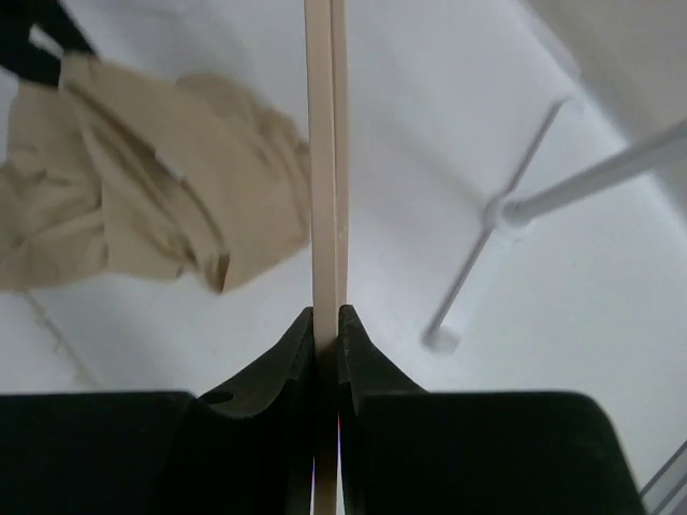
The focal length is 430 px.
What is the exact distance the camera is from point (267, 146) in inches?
17.53

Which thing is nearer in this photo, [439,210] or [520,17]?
[439,210]

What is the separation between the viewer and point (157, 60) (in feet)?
1.601

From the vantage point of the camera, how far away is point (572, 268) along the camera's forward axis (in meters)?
0.538

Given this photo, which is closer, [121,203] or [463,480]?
[463,480]

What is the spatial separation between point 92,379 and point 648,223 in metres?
0.705

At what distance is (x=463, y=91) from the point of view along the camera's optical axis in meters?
0.545

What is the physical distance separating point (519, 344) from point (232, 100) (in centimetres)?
44.3

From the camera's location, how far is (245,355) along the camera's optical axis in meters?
0.464

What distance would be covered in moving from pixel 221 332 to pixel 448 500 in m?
0.462

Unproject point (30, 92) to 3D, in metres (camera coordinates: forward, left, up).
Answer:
(0.446, 0.335, 0.178)

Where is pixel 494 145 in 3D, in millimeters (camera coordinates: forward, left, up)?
(542, -191, 148)

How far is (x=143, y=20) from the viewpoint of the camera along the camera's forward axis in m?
0.491

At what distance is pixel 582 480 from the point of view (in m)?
0.030

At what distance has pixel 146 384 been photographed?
0.445 m

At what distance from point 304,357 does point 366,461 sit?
0.221 ft

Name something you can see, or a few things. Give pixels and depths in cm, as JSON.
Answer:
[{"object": "t-shirt", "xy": [141, 205], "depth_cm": 43.6}]

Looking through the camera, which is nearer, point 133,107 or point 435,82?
point 133,107
